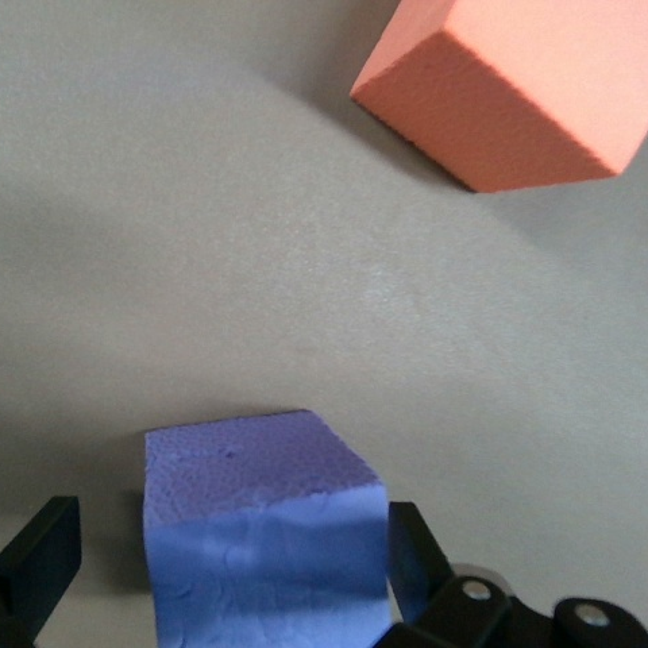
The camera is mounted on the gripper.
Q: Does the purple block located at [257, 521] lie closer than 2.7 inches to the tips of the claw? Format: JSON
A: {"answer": true}
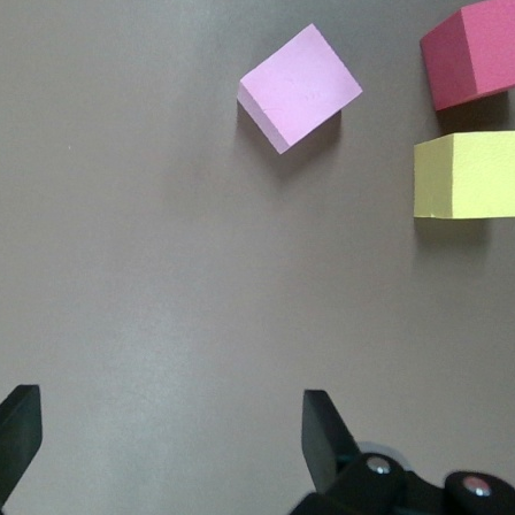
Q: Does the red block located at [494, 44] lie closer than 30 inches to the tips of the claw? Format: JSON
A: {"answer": true}
